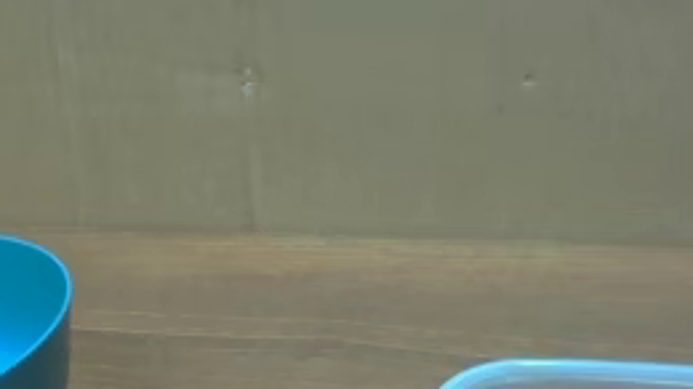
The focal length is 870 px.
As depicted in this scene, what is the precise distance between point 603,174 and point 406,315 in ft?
0.573

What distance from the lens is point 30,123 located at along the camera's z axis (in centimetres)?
66.2

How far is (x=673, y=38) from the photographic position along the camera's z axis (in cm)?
57.4

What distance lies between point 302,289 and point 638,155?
9.31 inches

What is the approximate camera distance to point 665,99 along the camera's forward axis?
0.588m

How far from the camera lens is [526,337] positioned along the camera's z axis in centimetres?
51.2

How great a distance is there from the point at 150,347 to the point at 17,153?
25.7 centimetres

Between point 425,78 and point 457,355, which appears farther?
point 425,78

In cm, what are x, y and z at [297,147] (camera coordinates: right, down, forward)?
(-3.8, -3.3, 63.5)

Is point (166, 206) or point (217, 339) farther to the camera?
point (166, 206)

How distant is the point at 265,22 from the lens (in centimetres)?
60.7

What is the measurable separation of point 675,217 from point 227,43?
326 millimetres

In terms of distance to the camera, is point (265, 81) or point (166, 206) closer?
point (265, 81)

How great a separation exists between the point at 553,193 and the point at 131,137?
308mm

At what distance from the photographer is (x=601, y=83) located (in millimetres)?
589

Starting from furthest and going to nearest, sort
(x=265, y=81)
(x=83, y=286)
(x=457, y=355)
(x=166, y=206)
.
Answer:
(x=166, y=206)
(x=265, y=81)
(x=83, y=286)
(x=457, y=355)

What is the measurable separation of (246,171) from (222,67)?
0.260ft

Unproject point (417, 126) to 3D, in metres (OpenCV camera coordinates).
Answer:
(0.046, -0.046, 0.617)

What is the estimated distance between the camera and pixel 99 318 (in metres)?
0.539

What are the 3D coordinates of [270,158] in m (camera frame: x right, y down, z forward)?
(-0.058, -0.026, 0.641)

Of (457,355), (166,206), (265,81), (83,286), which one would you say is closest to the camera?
(457,355)

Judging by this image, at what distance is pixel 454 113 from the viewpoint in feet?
2.001

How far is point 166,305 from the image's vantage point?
0.553 metres
